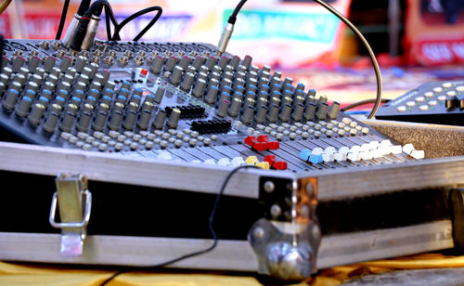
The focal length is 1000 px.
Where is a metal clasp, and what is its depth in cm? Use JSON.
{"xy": [71, 212], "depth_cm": 114.9}
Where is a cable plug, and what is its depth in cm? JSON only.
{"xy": [225, 38], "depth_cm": 165.7}
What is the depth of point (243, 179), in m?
1.134
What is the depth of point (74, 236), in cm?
115.7
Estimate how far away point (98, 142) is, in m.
1.257
